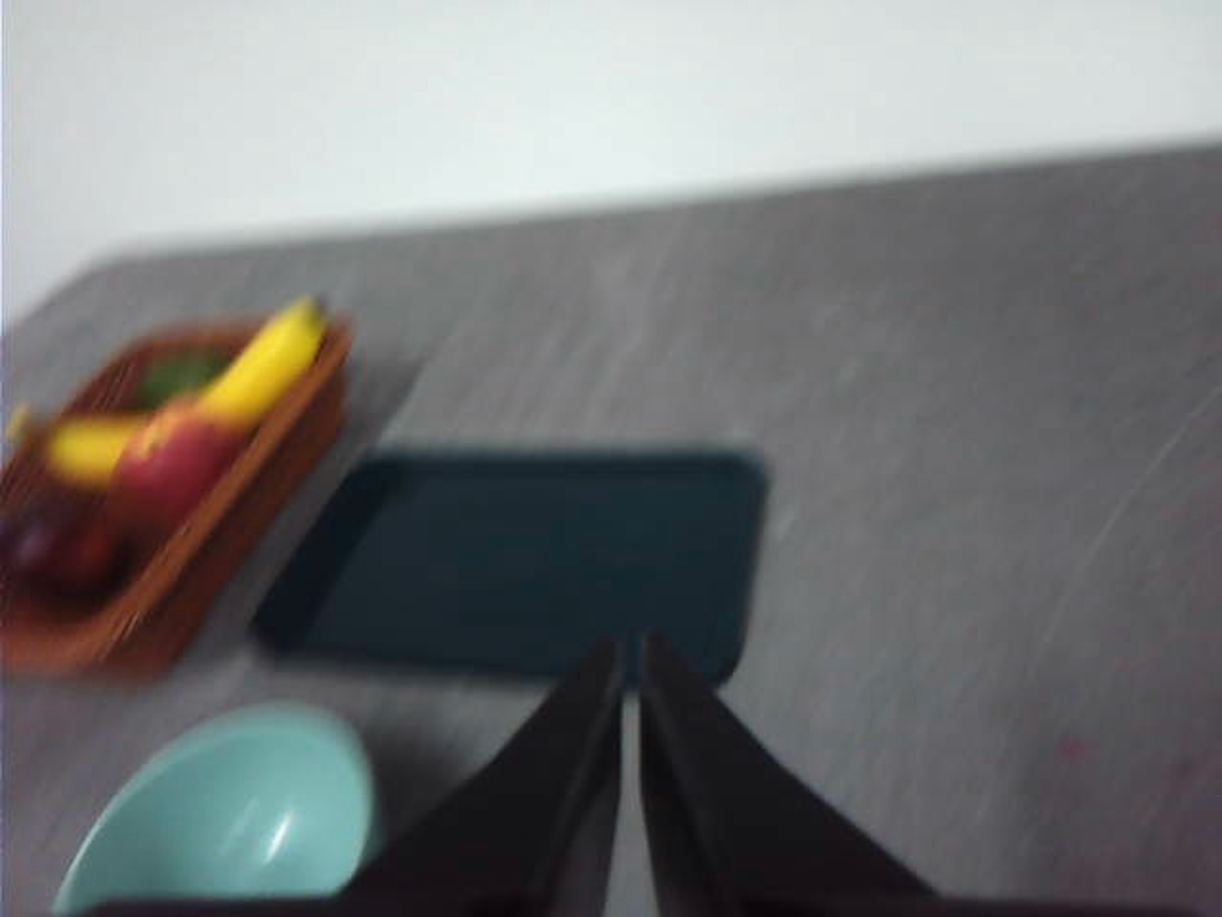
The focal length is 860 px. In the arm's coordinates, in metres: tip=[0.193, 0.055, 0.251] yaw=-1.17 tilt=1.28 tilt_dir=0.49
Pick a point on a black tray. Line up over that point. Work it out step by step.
Black tray: pixel (537, 554)
Going straight down, the gripper lands: below the picture
Offset right in the picture ≈ -0.109 m
Offset up in the picture ≈ 0.256 m
Picture right, in the arm's axes = (cos(yaw), sin(yaw)) = (cos(-1.17), sin(-1.17)) = (0.390, -0.921)
Picture up, in the arm's axes = (-sin(yaw), cos(yaw)) = (0.921, 0.390)
Move = offset right · picture right + offset up · picture up = -0.109 · (0.390, -0.921) + 0.256 · (0.921, 0.390) = (0.193, 0.200) m
New position = tip + move = (0.193, 0.055) + (0.193, 0.200) = (0.386, 0.255) m
Length of the move = √(0.193² + 0.200²) = 0.278 m
Lined up before moving (within 0.02 m)? 0.278 ≥ 0.02, so no
